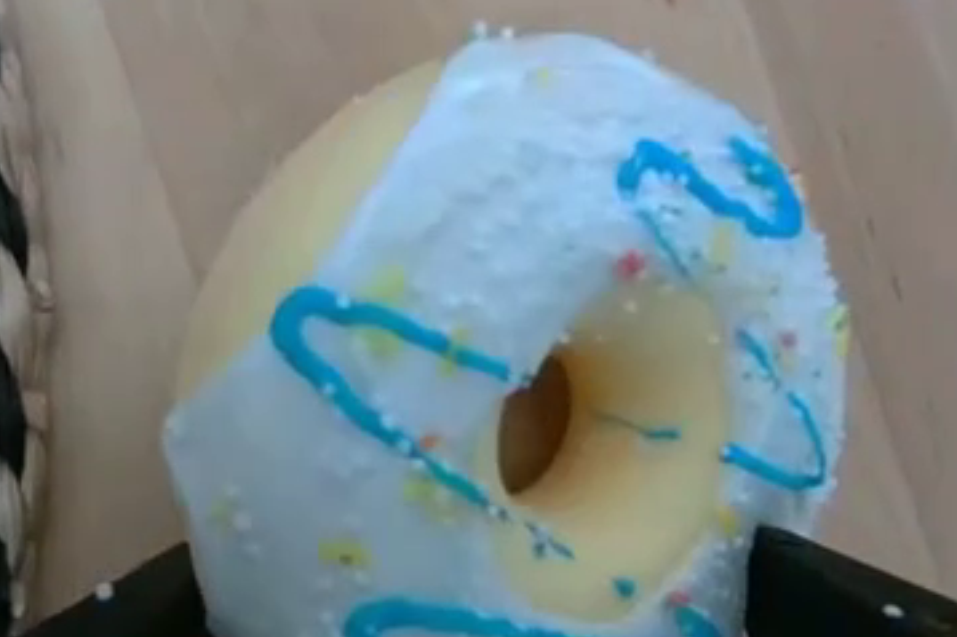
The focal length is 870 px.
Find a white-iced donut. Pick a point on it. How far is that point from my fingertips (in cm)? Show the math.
Where the fingertips would meet: pixel (492, 562), depth ≈ 10.9 cm
White-iced donut: pixel (530, 231), depth ≈ 8.0 cm
Ahead = object depth - fingertip depth = 8.0 - 10.9 = -2.9 cm
Right of the fingertips ≈ 0.1 cm
Down from the fingertips ≈ -3.5 cm
Distance = √(ahead² + right² + down²) = √((-2.9)² + 0.1² + (-3.5)²) = 4.5 cm
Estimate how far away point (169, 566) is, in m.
0.091
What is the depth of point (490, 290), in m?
0.079
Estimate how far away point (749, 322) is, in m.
0.090
